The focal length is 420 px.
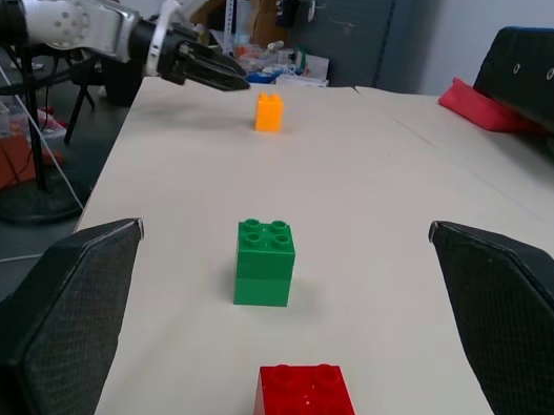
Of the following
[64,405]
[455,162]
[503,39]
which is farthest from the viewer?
[503,39]

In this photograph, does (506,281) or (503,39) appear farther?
(503,39)

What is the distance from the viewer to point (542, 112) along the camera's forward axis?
0.498 metres

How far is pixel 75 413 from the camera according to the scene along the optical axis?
0.064 meters

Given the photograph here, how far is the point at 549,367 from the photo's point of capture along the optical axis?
0.064 meters

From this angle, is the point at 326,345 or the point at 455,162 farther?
the point at 455,162

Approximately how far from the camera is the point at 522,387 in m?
0.069

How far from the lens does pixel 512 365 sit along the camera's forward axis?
71 millimetres

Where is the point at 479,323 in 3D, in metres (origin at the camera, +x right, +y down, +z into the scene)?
(0.039, 0.022, 0.081)

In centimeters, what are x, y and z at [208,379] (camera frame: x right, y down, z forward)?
(-3.2, 8.0, 19.2)

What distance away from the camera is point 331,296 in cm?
25.7

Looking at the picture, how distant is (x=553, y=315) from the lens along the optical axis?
6.3 centimetres

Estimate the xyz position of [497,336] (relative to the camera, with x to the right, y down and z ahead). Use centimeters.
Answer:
(4.0, 2.3, 7.6)

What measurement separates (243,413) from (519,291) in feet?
0.469

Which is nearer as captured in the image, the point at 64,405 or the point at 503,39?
the point at 64,405

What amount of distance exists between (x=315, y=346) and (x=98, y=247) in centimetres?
16.8

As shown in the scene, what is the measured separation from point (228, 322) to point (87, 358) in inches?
6.40

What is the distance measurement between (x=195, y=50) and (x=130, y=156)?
0.149 metres

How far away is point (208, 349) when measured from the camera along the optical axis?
208mm

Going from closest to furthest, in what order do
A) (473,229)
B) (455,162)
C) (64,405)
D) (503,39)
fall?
(64,405), (473,229), (455,162), (503,39)

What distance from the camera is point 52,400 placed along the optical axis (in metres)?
0.058

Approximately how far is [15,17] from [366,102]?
20.26 inches
